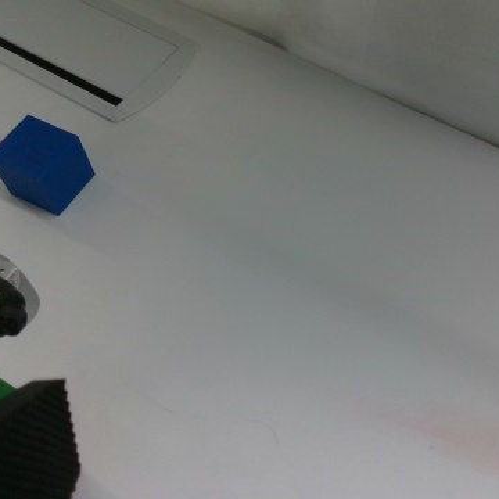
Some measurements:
the blue cube offset from gripper (L/R) ... Left by 21.7 centimeters
the blue cube camera distance ... 48.6 centimeters
